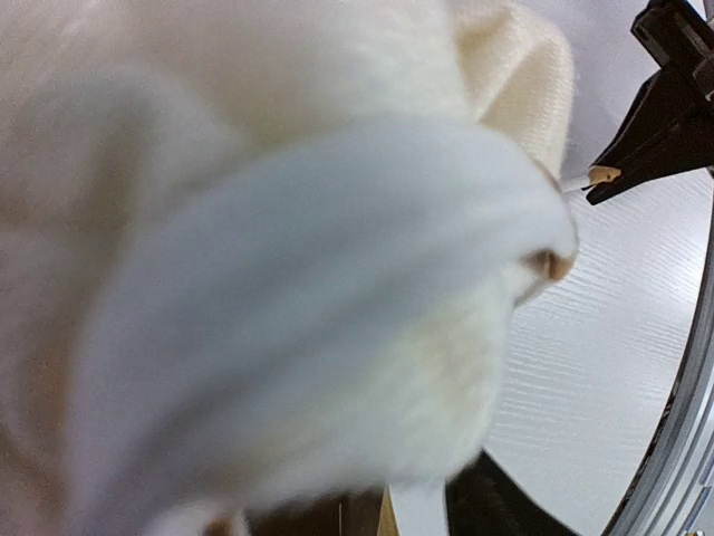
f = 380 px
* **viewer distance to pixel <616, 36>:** 0.193 metres
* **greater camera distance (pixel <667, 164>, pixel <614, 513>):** pixel <614, 513>
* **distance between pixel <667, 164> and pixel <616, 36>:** 0.146 metres
